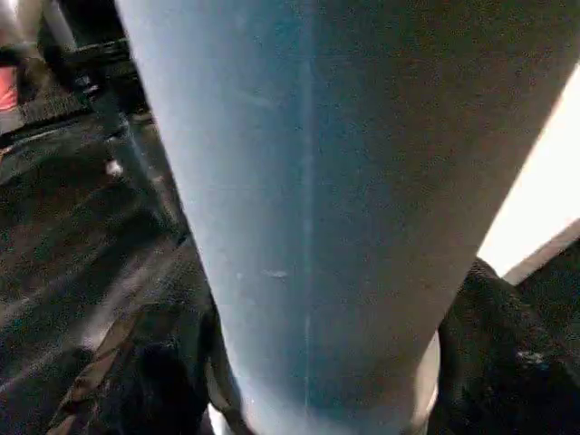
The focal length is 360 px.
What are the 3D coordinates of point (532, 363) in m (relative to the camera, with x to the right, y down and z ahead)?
(0.041, 0.025, 0.061)

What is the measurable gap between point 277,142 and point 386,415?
67 mm

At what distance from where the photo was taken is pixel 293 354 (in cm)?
6.4

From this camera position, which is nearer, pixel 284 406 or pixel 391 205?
pixel 391 205

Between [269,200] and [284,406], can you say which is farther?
[284,406]

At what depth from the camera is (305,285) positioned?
0.174 feet

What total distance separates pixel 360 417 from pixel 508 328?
1.38 inches

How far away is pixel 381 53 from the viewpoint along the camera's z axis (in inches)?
1.36

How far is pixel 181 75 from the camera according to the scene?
3.9cm

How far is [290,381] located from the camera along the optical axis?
2.73 inches

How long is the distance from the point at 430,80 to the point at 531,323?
0.06m

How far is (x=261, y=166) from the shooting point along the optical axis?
4.2 centimetres

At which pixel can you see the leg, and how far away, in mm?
[309, 207], 45 mm

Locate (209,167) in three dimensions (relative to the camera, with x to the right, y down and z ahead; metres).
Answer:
(-0.010, -0.007, 0.045)

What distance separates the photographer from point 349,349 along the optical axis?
63 millimetres

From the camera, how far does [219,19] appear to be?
3.4 centimetres
